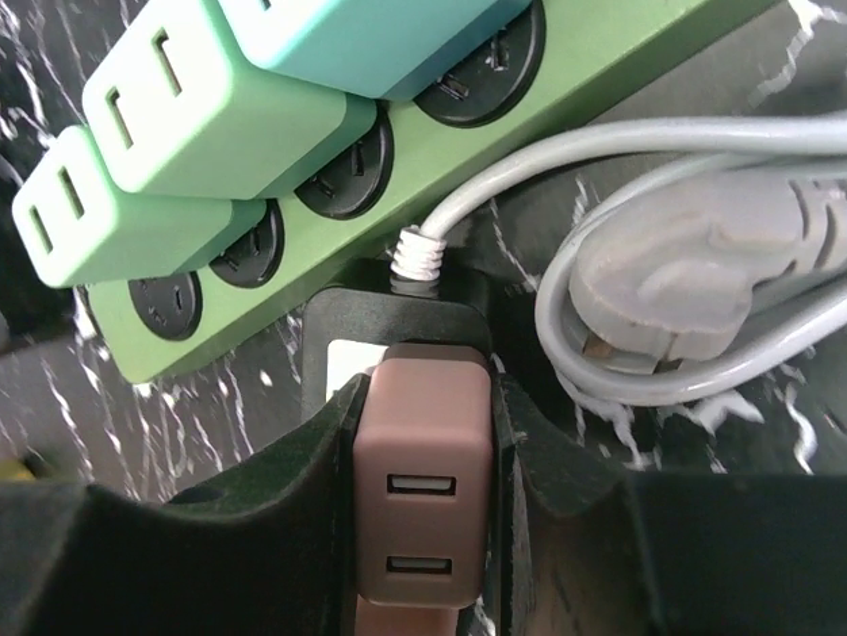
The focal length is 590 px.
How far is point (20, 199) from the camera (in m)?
0.140
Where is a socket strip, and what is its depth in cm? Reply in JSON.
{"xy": [614, 46], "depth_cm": 12.0}
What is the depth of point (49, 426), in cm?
32.3
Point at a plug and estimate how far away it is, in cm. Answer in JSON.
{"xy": [215, 129], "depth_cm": 11.3}
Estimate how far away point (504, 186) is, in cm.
14.5
